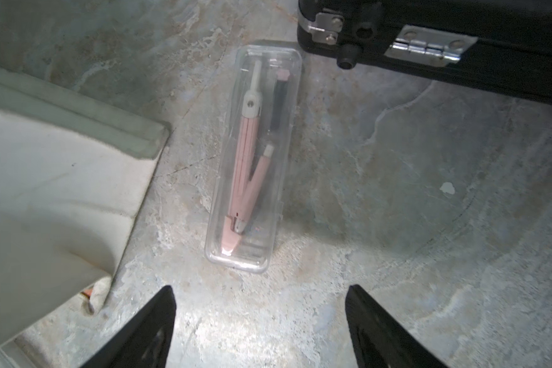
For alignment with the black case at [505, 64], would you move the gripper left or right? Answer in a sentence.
With respect to the fingers, the black case at [505, 64] is located on the right.
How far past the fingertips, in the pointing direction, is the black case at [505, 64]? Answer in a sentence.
The gripper's remaining advance to be level with the black case at [505, 64] is 5.8 centimetres.
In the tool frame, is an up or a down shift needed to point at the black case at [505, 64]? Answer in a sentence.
To aim directly at the black case at [505, 64], the end effector must shift, in its own frame, up.
